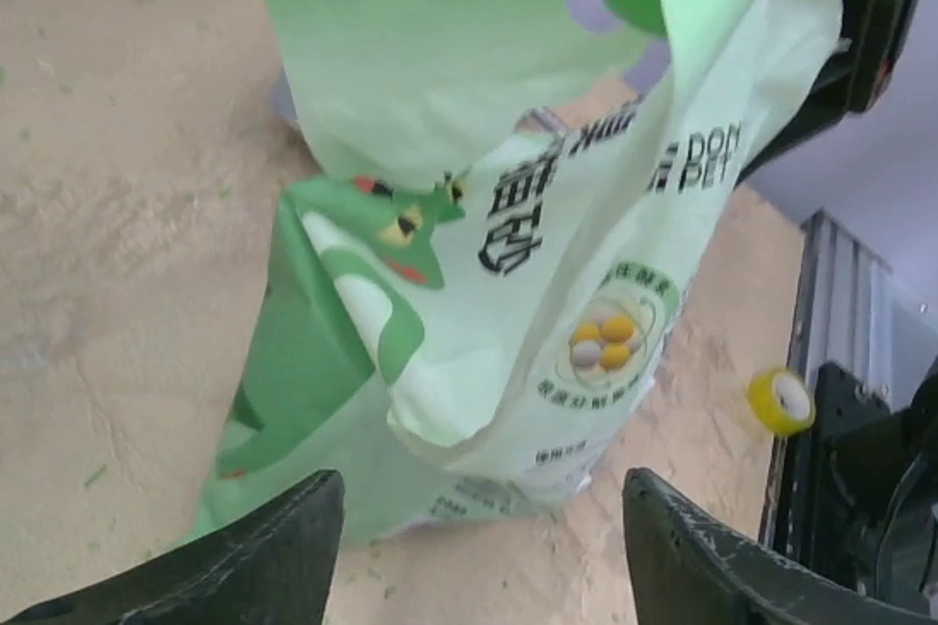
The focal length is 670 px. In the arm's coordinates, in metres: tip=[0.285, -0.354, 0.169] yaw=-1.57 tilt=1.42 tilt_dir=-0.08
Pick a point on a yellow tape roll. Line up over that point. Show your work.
Yellow tape roll: at (781, 401)
Spot straight below the gripper: (321, 622)
Error right in the picture ≈ 0.293 m
Error up in the picture ≈ 0.174 m
Picture right, in the arm's axes = (cos(yaw), sin(yaw)) = (cos(-1.57), sin(-1.57)) = (0.001, -1.000)
Picture up, in the arm's axes = (-sin(yaw), cos(yaw)) = (1.000, 0.001)
Move = error right × picture right + error up × picture up = 0.293 × (0.001, -1.000) + 0.174 × (1.000, 0.001) = (0.174, -0.293) m
Goal = tip + move = (0.285, -0.354) + (0.174, -0.293) = (0.459, -0.647) m
Length of the move = √(0.174² + (-0.293)²) = 0.341 m
Lined up before the move (within 0.02 m)? 0.341 ≥ 0.02, so no
